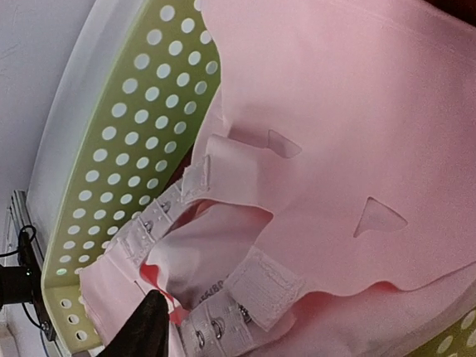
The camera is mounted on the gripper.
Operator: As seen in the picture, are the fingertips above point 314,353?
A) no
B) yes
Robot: B
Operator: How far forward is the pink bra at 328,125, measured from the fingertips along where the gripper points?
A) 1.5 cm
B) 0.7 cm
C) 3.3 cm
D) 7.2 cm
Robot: C
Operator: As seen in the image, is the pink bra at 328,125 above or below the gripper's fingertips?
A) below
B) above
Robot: B
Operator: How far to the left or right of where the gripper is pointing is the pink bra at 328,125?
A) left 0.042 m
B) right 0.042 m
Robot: B
